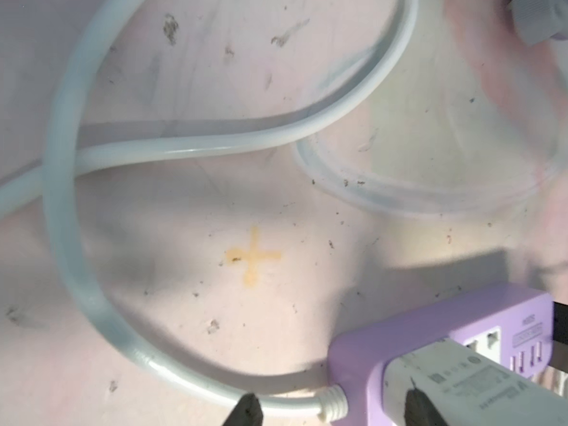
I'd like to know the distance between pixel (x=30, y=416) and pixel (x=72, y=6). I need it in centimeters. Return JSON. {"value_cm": 12.1}
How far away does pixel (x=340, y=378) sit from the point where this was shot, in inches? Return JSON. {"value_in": 5.9}
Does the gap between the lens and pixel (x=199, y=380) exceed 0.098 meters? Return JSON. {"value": true}
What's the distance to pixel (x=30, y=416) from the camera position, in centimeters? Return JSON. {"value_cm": 11.5}
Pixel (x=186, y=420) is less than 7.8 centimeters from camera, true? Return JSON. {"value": false}
